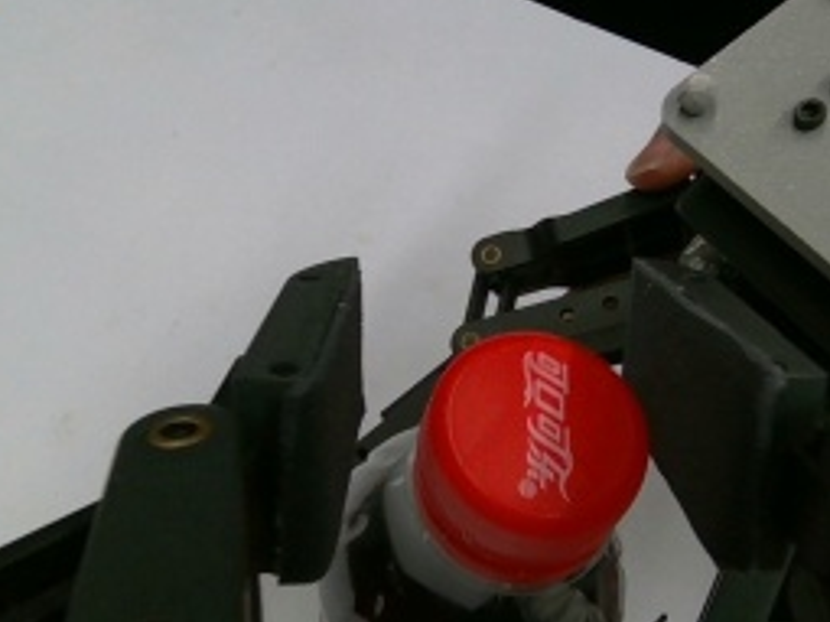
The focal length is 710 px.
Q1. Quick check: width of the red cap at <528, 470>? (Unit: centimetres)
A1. 2.8

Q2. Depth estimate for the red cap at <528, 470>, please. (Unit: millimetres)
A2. 87

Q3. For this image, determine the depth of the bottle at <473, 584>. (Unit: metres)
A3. 0.096

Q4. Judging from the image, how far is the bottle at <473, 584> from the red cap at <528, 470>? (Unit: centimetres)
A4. 2.1

